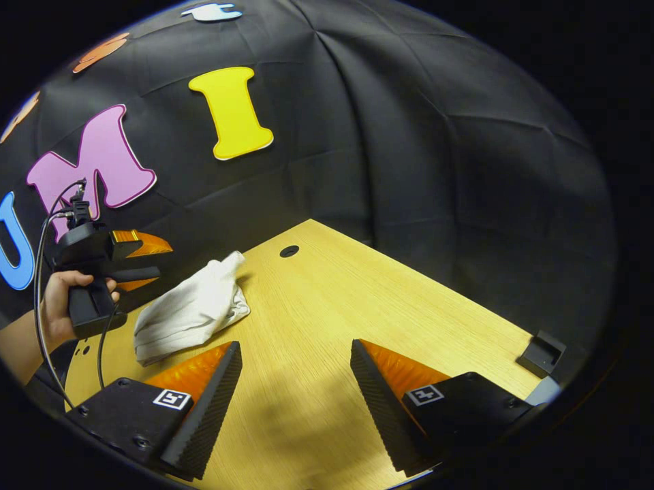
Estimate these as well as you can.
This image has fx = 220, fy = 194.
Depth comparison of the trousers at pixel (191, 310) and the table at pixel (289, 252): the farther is the table.
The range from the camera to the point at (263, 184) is 0.58 m.
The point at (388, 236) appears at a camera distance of 0.72 m.
